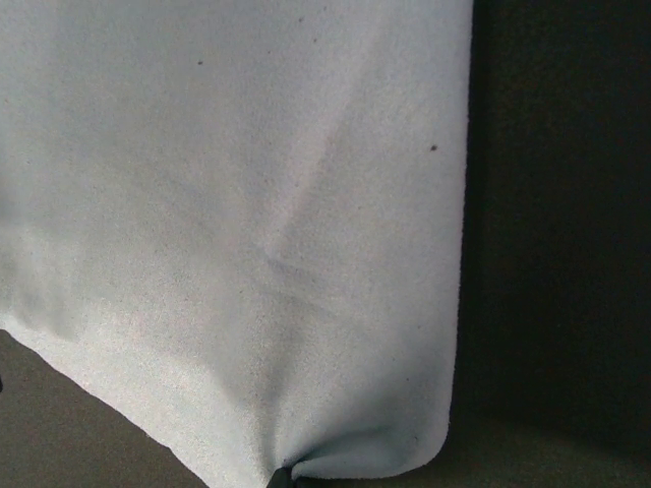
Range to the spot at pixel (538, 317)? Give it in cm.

7.4 cm

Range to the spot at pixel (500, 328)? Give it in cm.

7.6 cm

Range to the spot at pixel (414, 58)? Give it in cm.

6.1 cm

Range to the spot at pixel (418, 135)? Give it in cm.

6.5 cm

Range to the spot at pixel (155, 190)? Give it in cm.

8.3 cm

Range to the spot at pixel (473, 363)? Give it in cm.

8.0 cm

